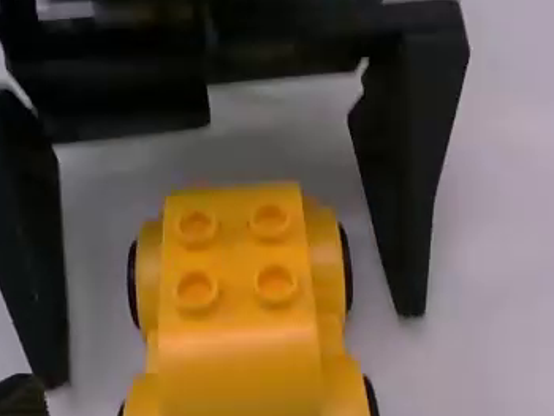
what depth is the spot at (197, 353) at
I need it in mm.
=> 123 millimetres
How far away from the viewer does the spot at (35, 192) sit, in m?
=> 0.17 metres
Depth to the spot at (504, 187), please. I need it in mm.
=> 220 millimetres
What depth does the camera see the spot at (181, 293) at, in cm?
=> 13 centimetres
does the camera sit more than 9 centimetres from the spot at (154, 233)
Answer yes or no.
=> yes
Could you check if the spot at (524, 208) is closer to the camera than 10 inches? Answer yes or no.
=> yes
